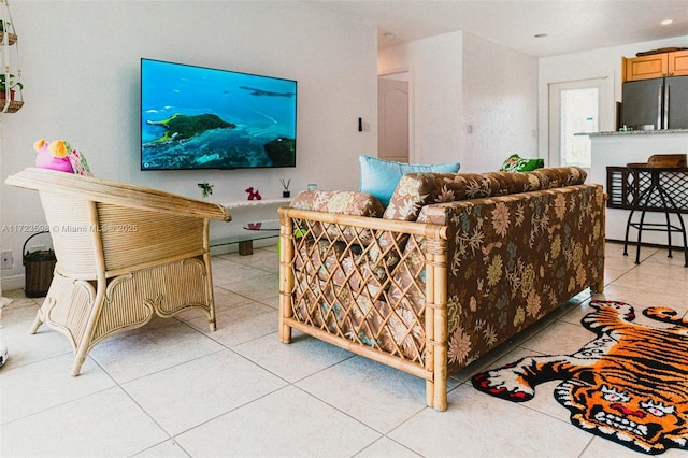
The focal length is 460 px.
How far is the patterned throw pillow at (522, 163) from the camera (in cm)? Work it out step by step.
Edge pixels: (502, 163), (544, 163)
Real span ≈ 24.4 cm
Apparent span = 544 - 502 = 42 px
Distance from the camera = focal length * real span / apparent span = 460 * 24.4 / 42 = 267.2 cm
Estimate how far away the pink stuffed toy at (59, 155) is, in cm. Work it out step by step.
Edge pixels: (35, 158), (90, 168)
Real span ≈ 23.9 cm
Apparent span = sqrt((90 - 35)^2 + (168 - 158)^2) = 56 px
Distance from the camera = focal length * real span / apparent span = 460 * 23.9 / 56 = 196.3 cm
